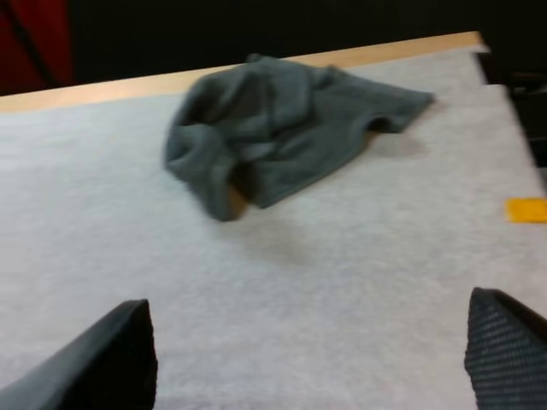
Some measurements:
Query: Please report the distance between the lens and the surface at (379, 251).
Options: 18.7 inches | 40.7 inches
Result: 18.7 inches
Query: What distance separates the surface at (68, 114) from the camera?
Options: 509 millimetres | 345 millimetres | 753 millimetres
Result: 753 millimetres
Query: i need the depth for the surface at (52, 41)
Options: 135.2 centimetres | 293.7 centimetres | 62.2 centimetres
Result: 135.2 centimetres
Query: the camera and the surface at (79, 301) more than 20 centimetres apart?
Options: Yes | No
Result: Yes
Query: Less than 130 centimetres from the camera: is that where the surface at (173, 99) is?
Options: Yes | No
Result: Yes
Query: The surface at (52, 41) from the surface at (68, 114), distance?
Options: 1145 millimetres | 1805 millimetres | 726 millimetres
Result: 726 millimetres
